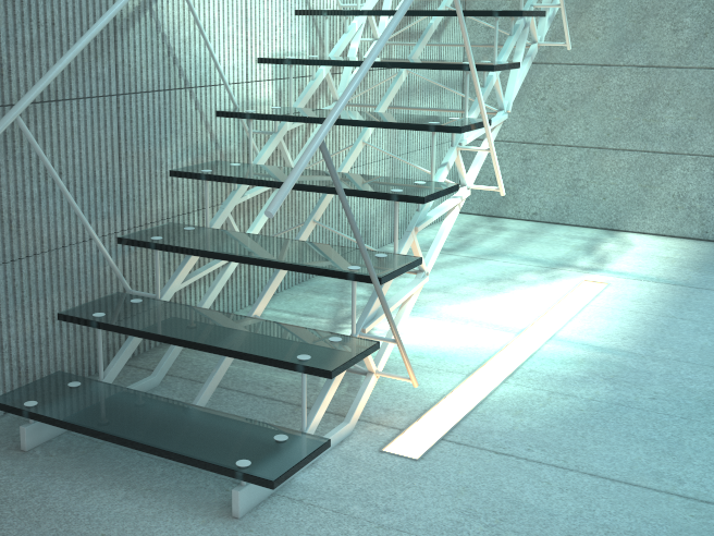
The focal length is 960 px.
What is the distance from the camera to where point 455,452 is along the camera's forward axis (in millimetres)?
2379

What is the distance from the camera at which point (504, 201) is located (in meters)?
5.05

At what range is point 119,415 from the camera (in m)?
2.29

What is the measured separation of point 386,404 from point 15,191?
3.73 ft

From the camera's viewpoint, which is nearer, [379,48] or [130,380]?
[379,48]

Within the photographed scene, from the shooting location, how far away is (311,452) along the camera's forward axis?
6.94 ft

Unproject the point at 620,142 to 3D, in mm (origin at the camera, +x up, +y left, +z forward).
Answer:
(613, -1283, 4691)

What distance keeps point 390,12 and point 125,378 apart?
1445 mm

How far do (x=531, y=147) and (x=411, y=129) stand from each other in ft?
7.69

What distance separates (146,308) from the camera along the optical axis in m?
2.57

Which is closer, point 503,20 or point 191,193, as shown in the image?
point 191,193

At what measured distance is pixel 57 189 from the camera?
8.52 ft

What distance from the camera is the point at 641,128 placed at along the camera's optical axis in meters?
4.63

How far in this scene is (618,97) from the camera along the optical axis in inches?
183

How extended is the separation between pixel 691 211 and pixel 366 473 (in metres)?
2.91

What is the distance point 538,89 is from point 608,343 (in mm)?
2014

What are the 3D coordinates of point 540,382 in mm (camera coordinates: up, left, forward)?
(-329, -529, 2827)

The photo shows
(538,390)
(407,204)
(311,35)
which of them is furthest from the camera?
(407,204)

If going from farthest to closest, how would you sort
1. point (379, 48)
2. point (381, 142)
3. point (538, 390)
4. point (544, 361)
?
point (381, 142)
point (544, 361)
point (538, 390)
point (379, 48)

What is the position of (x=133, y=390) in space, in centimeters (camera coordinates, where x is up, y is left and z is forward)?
(-31, 56, 244)

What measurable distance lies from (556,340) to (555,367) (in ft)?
0.84

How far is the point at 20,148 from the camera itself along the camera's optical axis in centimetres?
247

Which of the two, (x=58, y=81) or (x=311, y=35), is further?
(x=311, y=35)
